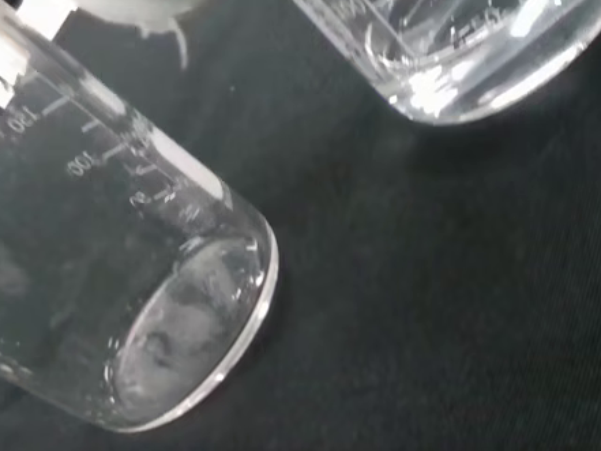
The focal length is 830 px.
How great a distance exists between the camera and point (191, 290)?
0.181 meters

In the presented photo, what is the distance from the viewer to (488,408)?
0.128 m

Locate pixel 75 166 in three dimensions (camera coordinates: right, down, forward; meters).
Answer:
(-0.044, -0.011, 0.168)

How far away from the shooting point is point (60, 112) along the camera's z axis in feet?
0.543

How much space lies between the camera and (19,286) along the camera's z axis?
167 mm

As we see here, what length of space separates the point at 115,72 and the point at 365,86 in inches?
8.10

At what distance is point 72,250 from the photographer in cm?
17.0

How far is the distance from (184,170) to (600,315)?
0.097 m

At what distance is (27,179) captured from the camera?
0.163 meters

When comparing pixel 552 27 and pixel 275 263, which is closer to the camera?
pixel 552 27

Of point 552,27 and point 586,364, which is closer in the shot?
point 586,364

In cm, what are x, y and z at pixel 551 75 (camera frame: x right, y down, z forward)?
(5.0, -3.0, 16.6)

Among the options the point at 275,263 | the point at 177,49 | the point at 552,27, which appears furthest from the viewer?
the point at 177,49

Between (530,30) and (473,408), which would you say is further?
(530,30)

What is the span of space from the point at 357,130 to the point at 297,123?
30 mm

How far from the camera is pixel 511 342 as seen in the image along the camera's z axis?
13.3cm

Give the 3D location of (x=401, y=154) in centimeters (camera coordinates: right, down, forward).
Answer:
(2.3, -1.6, 18.9)

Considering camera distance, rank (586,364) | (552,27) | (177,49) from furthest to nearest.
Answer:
(177,49)
(552,27)
(586,364)

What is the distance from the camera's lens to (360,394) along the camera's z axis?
150mm

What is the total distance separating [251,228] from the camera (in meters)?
0.194

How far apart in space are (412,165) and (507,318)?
0.055 m

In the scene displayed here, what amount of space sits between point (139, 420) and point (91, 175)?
2.20 inches
